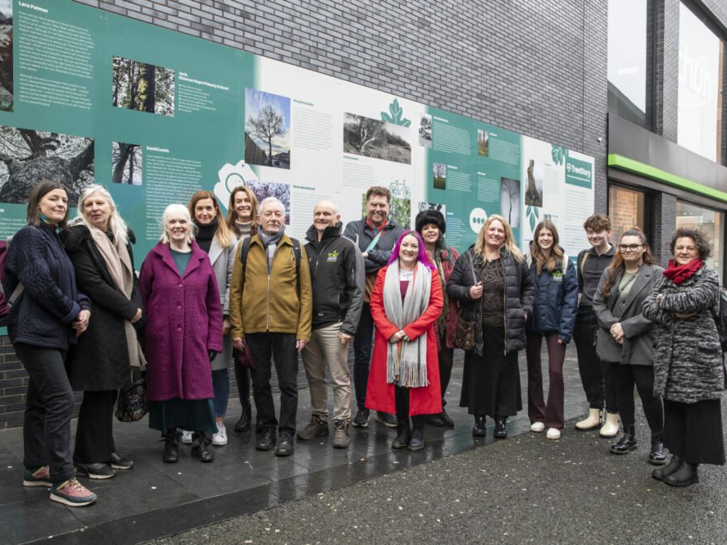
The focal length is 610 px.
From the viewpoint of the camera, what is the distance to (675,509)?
3774mm

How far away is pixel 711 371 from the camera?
4.12m

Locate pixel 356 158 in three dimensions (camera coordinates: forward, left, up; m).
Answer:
(8.03, 0.09, 1.49)

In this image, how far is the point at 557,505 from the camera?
3.82m

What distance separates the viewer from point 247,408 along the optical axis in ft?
17.8

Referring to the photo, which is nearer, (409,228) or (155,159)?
(155,159)

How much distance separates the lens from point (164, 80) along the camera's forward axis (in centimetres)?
612

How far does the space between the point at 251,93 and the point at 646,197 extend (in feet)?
38.6

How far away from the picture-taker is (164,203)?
6.11m

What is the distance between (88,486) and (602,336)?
13.3 ft

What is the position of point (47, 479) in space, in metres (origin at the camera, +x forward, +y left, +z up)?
(3.92, 2.04, -1.33)

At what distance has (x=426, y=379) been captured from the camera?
487 centimetres

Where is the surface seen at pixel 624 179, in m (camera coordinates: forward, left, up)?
(13.84, -5.86, 2.10)

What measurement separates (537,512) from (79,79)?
517 cm

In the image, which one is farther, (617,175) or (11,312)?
(617,175)

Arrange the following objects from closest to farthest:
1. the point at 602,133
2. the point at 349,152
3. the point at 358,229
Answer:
1. the point at 358,229
2. the point at 349,152
3. the point at 602,133

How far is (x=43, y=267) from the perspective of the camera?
3569mm

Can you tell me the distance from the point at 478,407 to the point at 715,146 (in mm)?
18276

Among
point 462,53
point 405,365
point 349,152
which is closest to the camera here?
point 405,365

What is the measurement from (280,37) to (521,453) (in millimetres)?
5246

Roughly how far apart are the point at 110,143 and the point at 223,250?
5.98 ft

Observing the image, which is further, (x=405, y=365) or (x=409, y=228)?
(x=409, y=228)

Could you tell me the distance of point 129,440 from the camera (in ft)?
16.5
